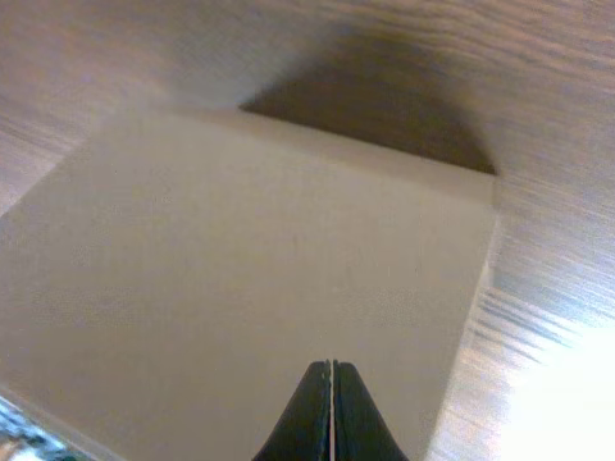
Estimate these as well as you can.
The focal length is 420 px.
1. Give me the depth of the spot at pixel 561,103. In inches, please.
8.8 in
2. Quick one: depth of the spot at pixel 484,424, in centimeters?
29.2 cm
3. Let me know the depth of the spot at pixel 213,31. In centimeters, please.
30.8 cm
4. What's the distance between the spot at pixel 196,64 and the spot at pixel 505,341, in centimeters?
30.0 cm
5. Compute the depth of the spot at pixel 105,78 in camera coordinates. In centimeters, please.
36.2 cm
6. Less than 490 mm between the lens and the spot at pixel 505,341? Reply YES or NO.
YES
